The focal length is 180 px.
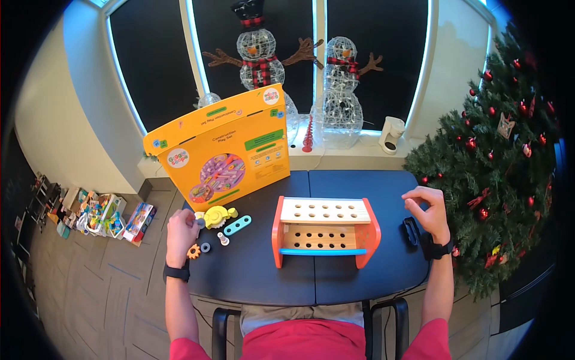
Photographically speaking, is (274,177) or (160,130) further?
(274,177)

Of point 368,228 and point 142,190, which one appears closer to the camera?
point 368,228

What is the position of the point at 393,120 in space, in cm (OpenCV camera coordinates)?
(79.1, -47.1, 111.9)

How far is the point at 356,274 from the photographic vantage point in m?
0.469

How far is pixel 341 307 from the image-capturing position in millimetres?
462

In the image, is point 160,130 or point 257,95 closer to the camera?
point 160,130

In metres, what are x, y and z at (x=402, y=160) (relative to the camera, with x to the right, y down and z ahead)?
(0.917, -0.190, 1.221)

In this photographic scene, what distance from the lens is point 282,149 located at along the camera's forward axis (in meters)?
0.610

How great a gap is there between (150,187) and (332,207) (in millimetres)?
1829

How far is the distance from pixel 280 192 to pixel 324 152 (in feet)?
2.406

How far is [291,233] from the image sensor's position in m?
0.546

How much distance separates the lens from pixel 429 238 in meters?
0.308

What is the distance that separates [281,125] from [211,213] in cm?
36.4

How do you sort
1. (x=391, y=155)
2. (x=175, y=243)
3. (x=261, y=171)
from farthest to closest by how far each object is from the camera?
(x=391, y=155), (x=261, y=171), (x=175, y=243)

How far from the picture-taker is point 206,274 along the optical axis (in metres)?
0.482

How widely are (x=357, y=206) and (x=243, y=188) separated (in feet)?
1.275

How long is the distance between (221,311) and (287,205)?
1.205 feet

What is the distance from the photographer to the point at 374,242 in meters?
0.372

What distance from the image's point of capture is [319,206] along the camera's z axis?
1.525 feet

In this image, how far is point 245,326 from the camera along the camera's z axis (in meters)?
0.435

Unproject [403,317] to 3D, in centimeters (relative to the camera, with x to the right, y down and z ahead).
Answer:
(33.3, 37.4, 33.6)

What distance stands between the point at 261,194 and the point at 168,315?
50.6cm

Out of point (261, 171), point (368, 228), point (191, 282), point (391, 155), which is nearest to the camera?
point (368, 228)
